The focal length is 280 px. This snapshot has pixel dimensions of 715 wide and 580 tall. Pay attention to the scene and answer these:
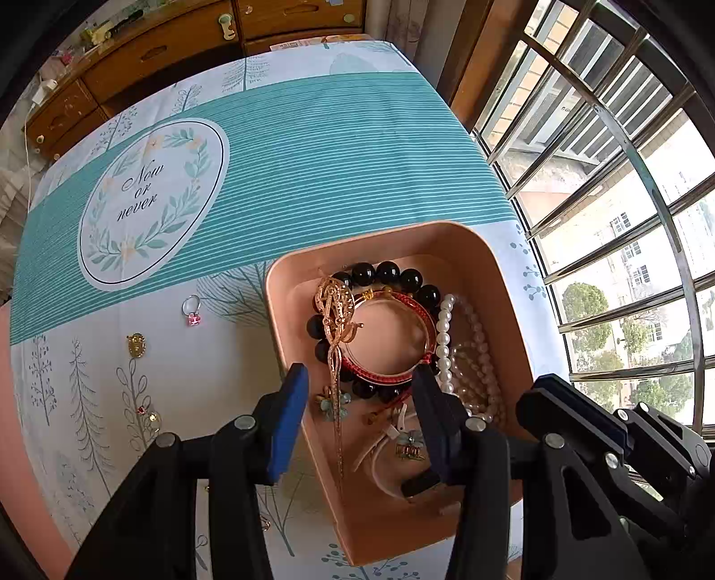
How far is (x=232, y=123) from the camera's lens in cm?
22.4

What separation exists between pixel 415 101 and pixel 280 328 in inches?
10.78

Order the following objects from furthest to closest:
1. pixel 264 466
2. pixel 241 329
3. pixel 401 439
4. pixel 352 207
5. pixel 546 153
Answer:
pixel 546 153
pixel 352 207
pixel 241 329
pixel 401 439
pixel 264 466

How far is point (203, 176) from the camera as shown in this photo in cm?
20.4

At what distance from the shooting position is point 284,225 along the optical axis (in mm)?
194

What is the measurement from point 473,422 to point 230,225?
20.1 cm

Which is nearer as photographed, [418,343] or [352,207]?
[418,343]

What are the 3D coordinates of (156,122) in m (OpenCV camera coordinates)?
(-0.248, -0.214, 0.227)

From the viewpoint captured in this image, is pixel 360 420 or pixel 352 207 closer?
pixel 360 420

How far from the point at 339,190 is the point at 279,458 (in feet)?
0.614

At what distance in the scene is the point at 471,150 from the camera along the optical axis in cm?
22.9

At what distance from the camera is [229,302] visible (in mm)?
176

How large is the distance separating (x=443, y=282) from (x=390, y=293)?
0.042 m

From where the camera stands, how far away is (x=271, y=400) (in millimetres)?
90

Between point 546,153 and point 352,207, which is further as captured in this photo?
point 546,153

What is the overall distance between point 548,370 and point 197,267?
0.284 metres

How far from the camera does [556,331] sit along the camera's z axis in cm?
18.6

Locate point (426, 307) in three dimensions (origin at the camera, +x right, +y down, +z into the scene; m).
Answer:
(0.044, 0.011, 0.171)

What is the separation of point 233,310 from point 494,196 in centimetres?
23.2

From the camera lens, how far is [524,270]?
0.648ft

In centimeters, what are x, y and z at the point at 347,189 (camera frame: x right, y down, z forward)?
(-0.8, -7.9, 20.6)

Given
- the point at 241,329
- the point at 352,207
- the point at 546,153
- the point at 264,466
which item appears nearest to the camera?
the point at 264,466

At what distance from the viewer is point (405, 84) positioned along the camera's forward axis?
25.7cm
